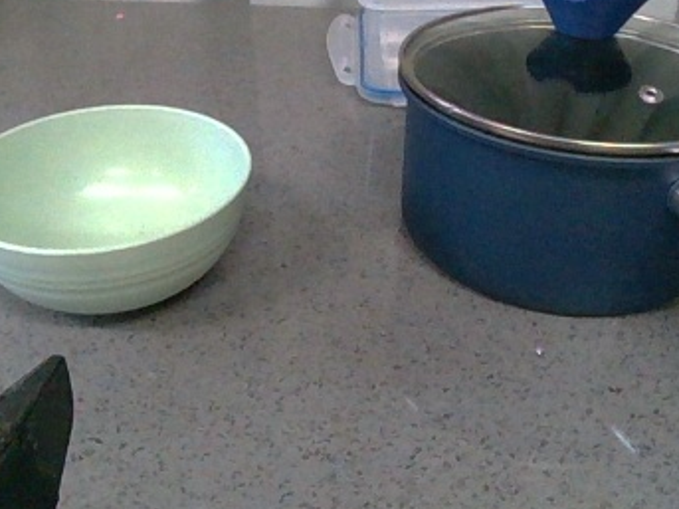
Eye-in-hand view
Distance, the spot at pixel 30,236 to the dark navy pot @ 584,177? Somewhere around 25.5 cm.
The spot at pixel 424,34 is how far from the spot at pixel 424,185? Roughly 8.3 cm in a straight line.
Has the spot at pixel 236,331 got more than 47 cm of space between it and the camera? no
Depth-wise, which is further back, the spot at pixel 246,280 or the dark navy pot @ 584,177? That's the spot at pixel 246,280.
